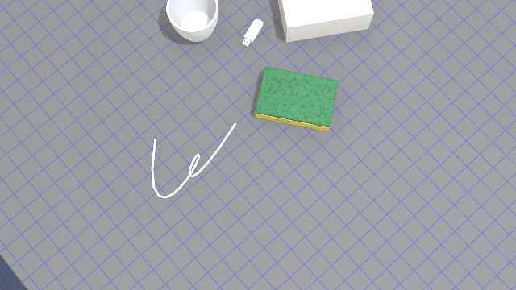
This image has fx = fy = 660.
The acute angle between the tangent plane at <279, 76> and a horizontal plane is 0°.
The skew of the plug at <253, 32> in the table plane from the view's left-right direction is 60°.
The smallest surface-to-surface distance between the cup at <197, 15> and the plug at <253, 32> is 1.7 inches.
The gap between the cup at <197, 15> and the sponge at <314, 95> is 3.6 inches.
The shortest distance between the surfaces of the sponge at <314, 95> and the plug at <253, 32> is 1.9 inches.
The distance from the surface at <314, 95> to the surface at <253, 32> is 5.3 inches.
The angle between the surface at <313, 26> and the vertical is 1°.
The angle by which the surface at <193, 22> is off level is 0°.
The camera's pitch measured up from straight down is 14°.
